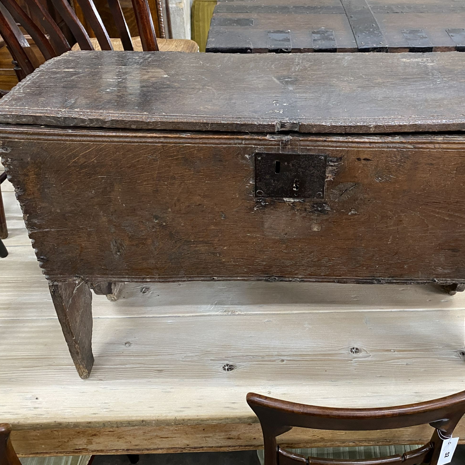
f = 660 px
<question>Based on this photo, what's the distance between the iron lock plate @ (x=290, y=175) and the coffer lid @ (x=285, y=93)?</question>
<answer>158 mm</answer>
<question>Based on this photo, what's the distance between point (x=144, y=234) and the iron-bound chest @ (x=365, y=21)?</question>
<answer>864 mm</answer>
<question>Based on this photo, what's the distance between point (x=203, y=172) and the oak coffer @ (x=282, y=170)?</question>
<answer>134 mm</answer>
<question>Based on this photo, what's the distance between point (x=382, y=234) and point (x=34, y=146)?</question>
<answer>611 mm</answer>
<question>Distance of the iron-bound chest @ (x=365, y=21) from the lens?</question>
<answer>1704 mm</answer>
